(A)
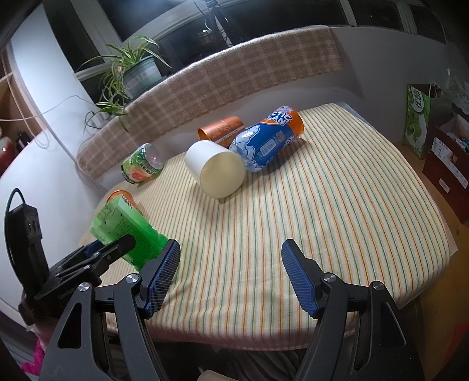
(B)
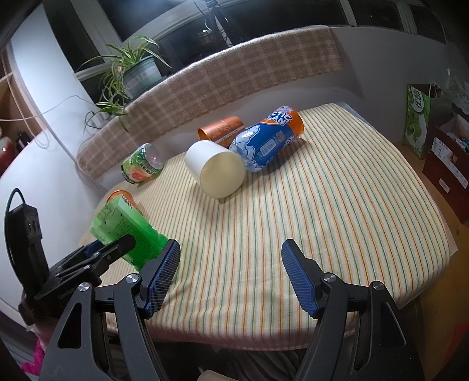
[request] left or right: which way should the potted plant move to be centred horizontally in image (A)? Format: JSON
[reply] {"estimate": "right"}
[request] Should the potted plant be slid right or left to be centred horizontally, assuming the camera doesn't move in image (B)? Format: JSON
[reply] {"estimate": "right"}
